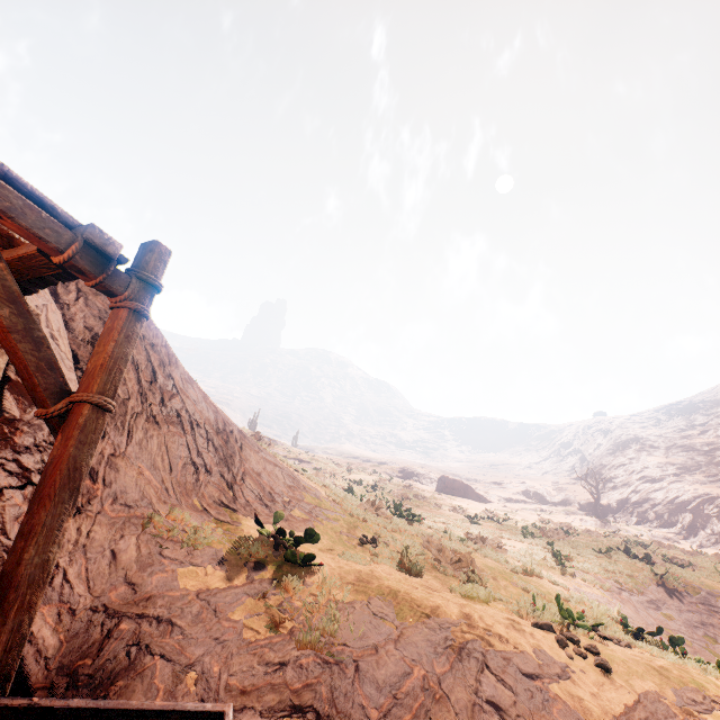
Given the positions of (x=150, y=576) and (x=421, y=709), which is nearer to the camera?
(x=421, y=709)

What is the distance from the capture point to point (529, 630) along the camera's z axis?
4215 mm

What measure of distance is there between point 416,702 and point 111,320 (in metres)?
4.31

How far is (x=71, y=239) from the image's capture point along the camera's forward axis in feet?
9.26

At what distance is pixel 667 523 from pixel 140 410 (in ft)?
174

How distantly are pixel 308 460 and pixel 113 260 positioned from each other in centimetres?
3836

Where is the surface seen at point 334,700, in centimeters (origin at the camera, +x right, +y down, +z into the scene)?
(-22, 299, 316)

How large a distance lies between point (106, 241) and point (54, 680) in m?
3.81

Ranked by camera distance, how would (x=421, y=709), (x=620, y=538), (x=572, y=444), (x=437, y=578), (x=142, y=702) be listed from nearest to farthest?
(x=142, y=702) < (x=421, y=709) < (x=437, y=578) < (x=620, y=538) < (x=572, y=444)

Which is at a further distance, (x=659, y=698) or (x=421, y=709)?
(x=659, y=698)

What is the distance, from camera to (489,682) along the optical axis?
11.1 ft

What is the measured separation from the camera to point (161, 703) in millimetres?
2383

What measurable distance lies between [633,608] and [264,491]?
12429 millimetres

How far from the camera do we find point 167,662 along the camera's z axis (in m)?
3.37

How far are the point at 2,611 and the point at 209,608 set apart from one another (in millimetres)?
2029

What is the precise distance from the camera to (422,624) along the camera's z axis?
402 cm

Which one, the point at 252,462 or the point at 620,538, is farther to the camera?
the point at 620,538

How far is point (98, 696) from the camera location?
306 cm

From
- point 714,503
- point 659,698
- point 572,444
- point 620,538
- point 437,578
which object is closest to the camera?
point 659,698

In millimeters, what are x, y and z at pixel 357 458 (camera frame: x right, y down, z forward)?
(-517, 18081, 66125)

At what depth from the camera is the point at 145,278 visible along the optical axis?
130 inches

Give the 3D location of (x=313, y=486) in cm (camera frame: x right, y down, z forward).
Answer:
(-129, 349, 991)

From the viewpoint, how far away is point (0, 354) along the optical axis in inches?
156
